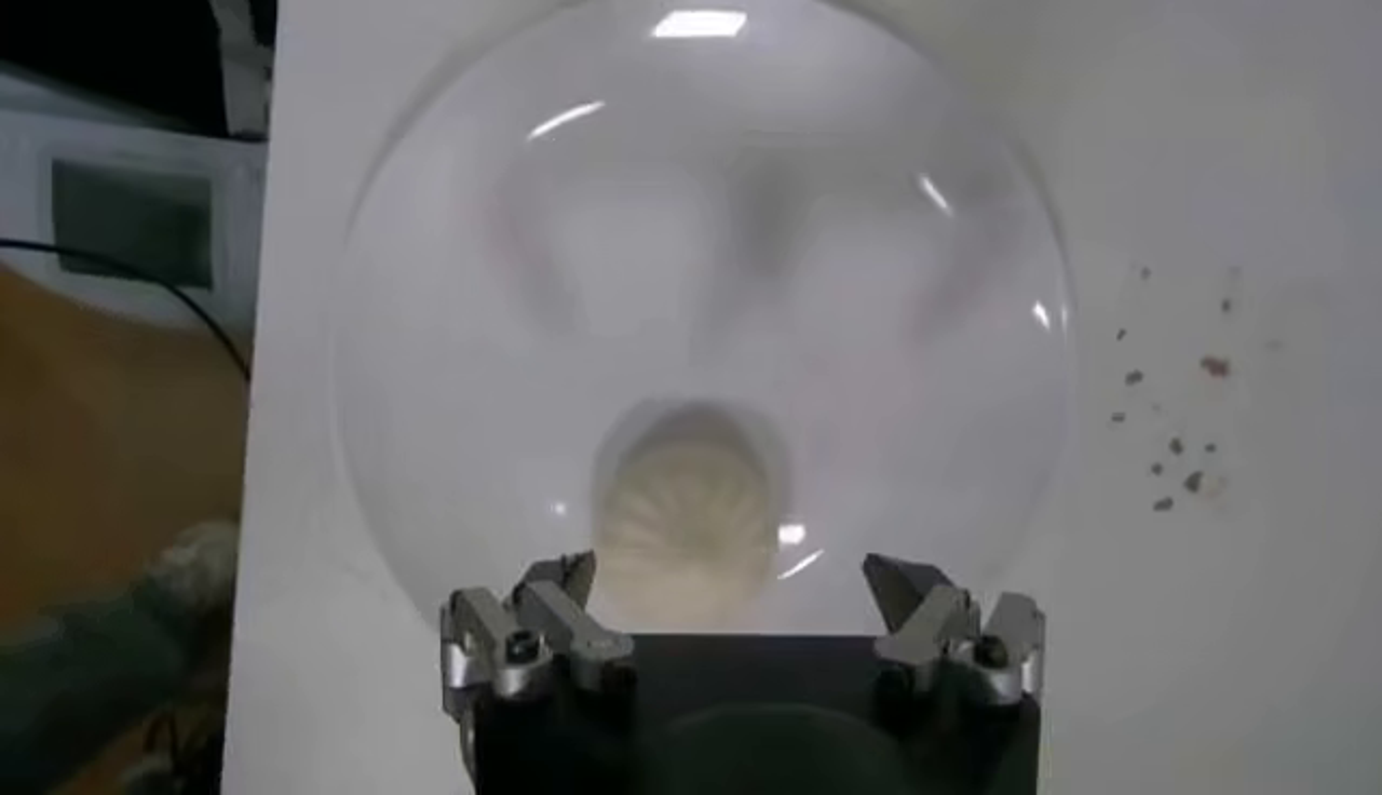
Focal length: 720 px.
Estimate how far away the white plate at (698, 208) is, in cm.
29.9
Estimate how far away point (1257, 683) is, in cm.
35.1
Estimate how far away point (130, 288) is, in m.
0.796
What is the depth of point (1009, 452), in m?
0.317
